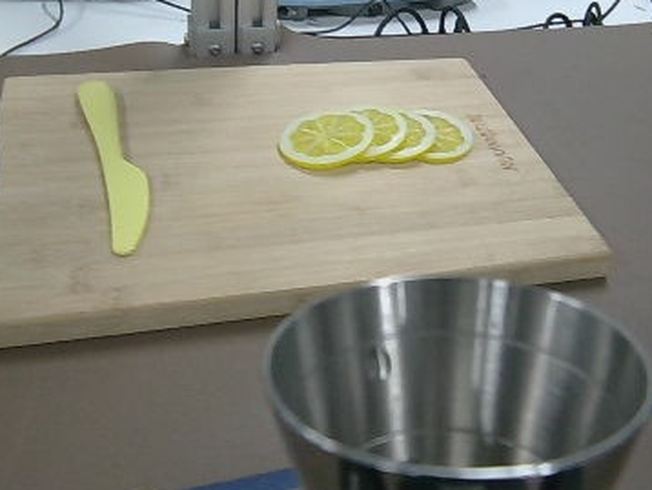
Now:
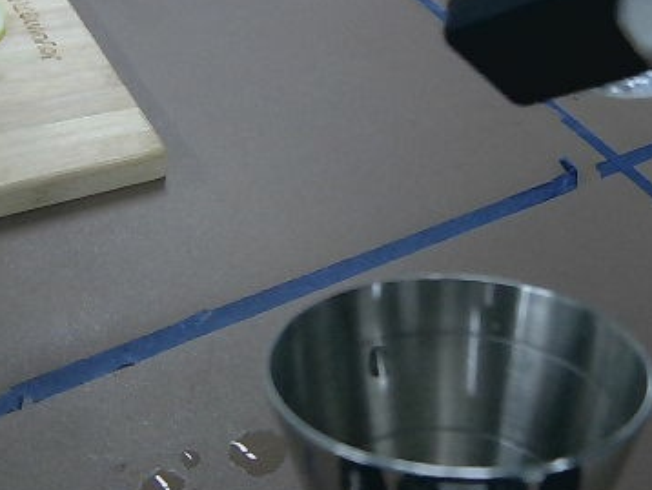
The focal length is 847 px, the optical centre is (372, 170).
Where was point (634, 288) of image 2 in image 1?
out of view
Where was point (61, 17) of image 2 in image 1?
[512, 137]
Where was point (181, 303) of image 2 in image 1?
hidden
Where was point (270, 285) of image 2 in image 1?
out of view
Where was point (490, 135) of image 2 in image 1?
out of view
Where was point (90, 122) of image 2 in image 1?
[548, 224]
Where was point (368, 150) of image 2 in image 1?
out of view
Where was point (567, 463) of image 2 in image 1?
on the gripper
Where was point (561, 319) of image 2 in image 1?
moved
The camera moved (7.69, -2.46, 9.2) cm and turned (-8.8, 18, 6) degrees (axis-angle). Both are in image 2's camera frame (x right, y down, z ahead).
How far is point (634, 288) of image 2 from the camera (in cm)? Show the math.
Same point in image 1: out of view, so can't triangulate
Depth by eye ≈ 40.7 cm
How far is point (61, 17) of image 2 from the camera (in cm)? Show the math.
Same point in image 1: (512, 137)
Lens distortion: small
Corrected for the turn = (512, 137) rotated by (8.8, -18, -6) degrees = (232, 4)
Disparity in x = 232 - 61 = 171 px
Pixels from centre = 232 - 372 = -140 px
Depth = (focal length · move right - pixels from centre · move ahead) / disparity = (847 · 7.69 - (-140) · 9.2) / 171 = (6513.43 - (-1288)) / 171 = 7801.43 / 171 = 45.6 cm
